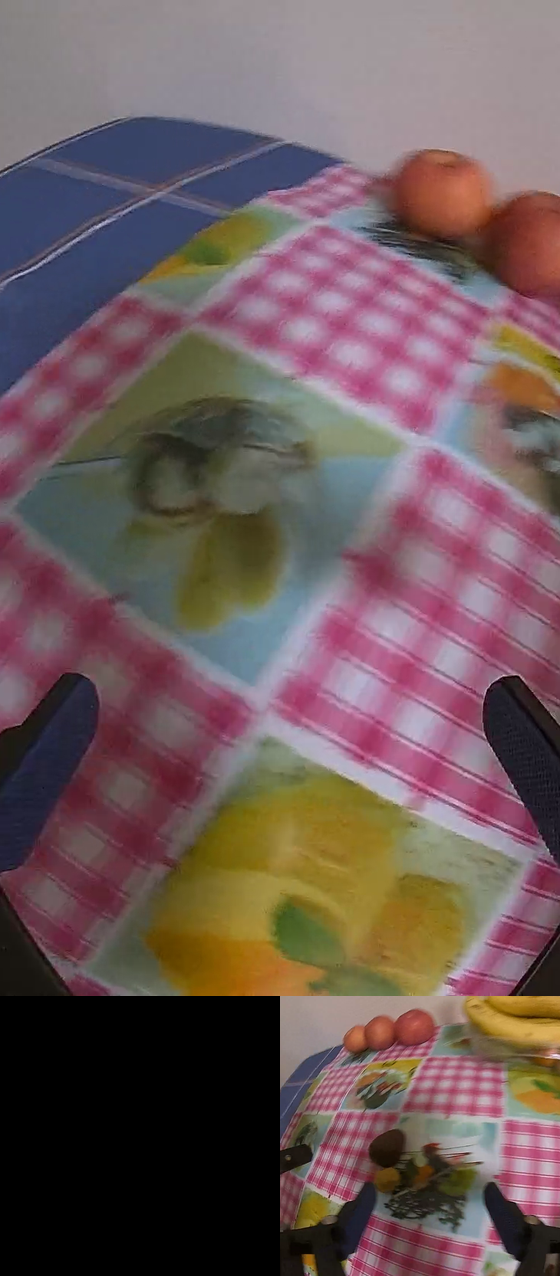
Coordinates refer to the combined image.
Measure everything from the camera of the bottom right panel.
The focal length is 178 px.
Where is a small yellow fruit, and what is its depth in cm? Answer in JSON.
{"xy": [388, 1179], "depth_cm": 16.3}
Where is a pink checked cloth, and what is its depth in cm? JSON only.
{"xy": [545, 1147], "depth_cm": 14.8}
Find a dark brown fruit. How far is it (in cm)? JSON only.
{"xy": [388, 1150], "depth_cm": 17.1}
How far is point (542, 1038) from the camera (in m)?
0.156
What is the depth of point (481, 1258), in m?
0.123
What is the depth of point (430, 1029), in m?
0.288
